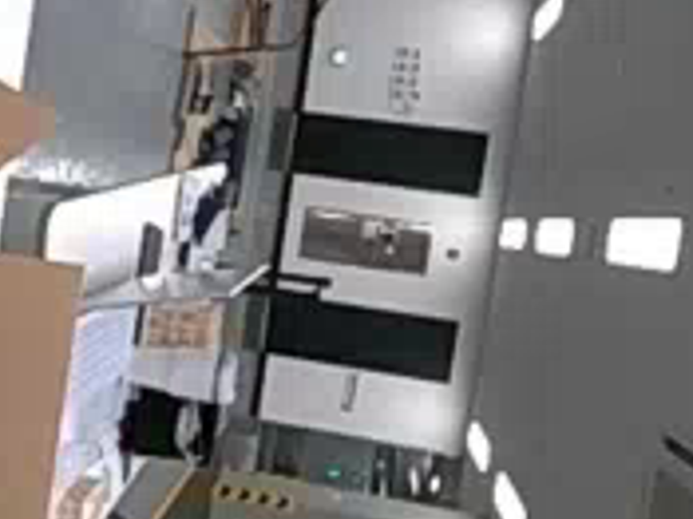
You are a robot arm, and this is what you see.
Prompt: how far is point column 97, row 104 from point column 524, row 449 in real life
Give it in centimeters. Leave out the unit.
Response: 535

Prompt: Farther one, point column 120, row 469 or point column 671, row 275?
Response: point column 671, row 275

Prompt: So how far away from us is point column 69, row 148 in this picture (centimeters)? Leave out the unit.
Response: 311

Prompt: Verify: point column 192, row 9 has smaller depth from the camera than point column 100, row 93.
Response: No.

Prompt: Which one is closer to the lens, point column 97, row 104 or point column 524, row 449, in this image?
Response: point column 97, row 104

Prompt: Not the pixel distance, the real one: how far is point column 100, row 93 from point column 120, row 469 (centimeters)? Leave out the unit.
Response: 222

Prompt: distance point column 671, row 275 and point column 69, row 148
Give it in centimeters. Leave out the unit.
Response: 335

